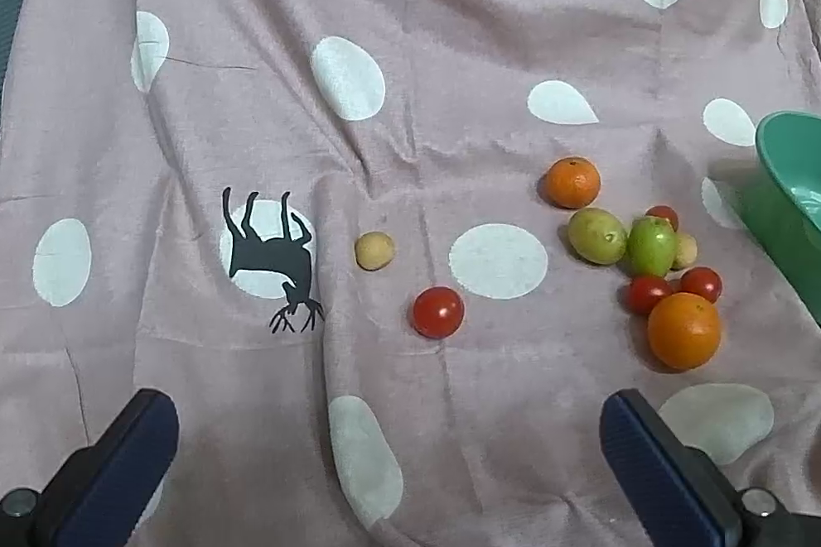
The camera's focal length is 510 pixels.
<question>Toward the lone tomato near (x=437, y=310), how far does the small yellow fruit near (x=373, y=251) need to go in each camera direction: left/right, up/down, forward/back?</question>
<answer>3.8 cm right; 3.4 cm down; 4.5 cm back</answer>
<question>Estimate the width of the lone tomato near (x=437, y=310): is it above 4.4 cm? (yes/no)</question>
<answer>no</answer>
